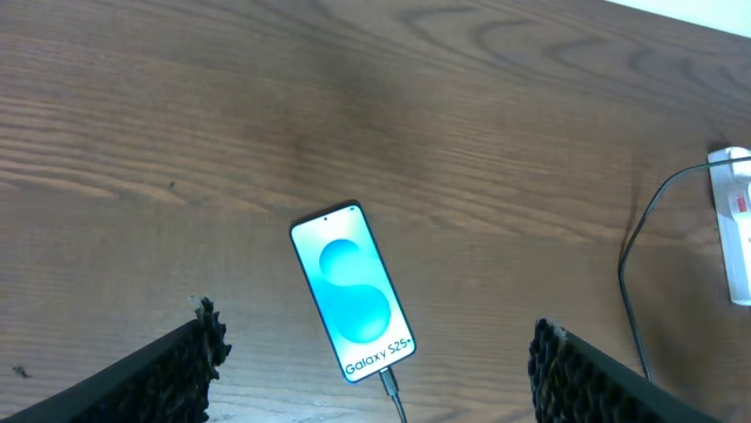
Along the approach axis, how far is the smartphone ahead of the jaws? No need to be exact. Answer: around 22 cm
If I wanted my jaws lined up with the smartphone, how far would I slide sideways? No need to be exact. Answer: 2 cm to the left
